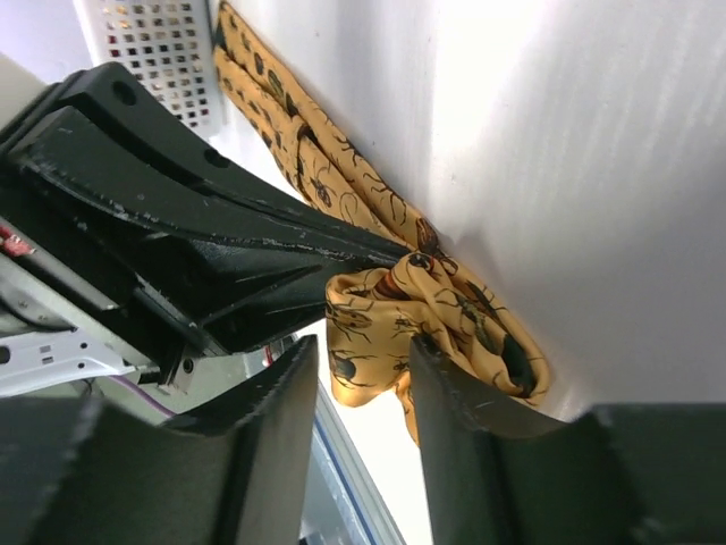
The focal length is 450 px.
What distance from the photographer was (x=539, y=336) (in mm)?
154

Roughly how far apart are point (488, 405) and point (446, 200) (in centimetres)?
10.7

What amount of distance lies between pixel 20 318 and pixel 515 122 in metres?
0.208

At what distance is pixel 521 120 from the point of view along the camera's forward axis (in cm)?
13.5

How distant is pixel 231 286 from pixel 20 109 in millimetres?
87

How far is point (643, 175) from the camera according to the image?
107 millimetres

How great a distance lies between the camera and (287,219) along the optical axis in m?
0.167

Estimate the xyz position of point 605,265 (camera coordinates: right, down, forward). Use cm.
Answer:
(6.2, -0.6, 12.4)

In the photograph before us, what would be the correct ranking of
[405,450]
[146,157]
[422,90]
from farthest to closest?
[405,450]
[422,90]
[146,157]

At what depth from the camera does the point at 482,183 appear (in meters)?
0.158

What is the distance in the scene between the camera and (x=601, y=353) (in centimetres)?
13.3

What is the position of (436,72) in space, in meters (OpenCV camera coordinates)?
(0.021, -0.078, 0.164)

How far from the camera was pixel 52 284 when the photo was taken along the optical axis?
148 mm

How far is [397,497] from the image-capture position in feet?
0.988

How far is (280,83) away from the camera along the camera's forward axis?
10.71 inches

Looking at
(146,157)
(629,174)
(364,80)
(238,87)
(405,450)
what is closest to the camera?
(629,174)

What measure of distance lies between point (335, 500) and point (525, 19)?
430 mm

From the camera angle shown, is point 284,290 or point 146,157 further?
point 284,290

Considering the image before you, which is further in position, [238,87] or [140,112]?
[238,87]

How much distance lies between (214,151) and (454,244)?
0.317ft

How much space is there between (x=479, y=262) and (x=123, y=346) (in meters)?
0.137

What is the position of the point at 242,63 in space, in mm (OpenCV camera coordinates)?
(-102, -167, 335)

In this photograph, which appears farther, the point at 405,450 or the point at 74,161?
the point at 405,450
